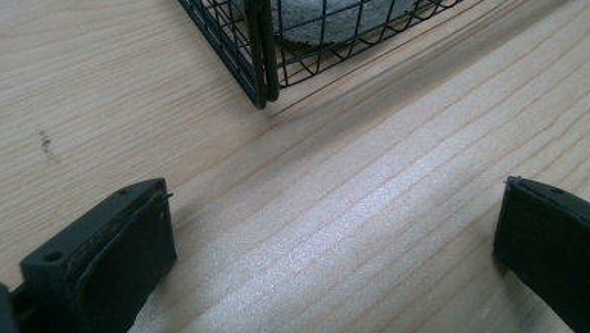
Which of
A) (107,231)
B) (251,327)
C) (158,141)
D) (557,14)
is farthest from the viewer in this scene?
(557,14)

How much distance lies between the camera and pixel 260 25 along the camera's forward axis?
0.082 metres

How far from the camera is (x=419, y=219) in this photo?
10.0 centimetres

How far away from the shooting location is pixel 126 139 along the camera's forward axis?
116 millimetres

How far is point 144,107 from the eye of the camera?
0.400 ft

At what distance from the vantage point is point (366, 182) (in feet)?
0.350

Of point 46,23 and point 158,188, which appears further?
point 46,23

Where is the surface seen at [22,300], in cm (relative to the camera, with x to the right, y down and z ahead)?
(-4.4, 2.2, 5.4)

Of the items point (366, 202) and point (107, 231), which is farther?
point (366, 202)

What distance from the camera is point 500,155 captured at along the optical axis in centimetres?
11.0

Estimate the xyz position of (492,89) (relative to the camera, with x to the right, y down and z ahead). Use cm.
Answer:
(7.4, -2.9, 12.3)

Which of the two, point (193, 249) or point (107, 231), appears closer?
point (107, 231)

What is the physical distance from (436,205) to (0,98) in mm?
160

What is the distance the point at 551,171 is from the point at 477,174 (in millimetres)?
24

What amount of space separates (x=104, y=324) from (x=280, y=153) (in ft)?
0.224

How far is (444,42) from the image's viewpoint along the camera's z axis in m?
0.134

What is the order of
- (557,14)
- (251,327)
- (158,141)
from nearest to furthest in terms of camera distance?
(251,327) → (158,141) → (557,14)

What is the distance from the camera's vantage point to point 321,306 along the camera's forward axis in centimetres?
9.0

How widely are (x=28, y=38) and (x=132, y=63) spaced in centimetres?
4.8

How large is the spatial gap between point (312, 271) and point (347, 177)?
3.2 centimetres

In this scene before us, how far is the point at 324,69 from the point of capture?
12.7 centimetres

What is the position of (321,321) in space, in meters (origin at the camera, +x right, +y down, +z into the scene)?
(0.007, 0.042, 0.088)
